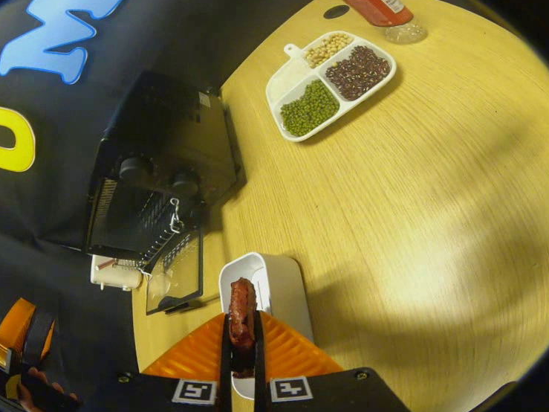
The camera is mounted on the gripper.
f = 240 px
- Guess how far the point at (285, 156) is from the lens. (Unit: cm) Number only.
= 26.2
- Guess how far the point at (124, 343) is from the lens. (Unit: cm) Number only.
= 81.9
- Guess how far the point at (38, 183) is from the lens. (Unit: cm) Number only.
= 48.0
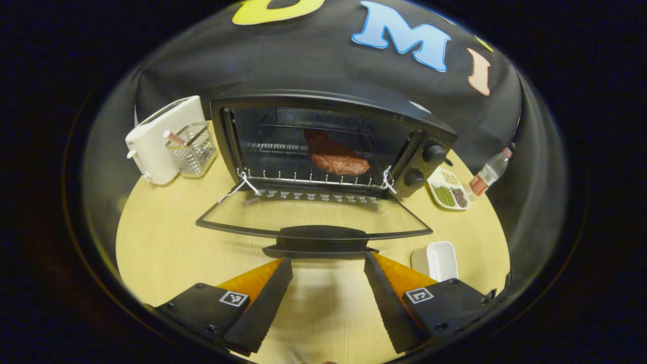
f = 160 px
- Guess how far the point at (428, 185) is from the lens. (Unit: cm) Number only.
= 36.1
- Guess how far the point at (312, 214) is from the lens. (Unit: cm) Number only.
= 26.9
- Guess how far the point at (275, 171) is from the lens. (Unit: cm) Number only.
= 28.4
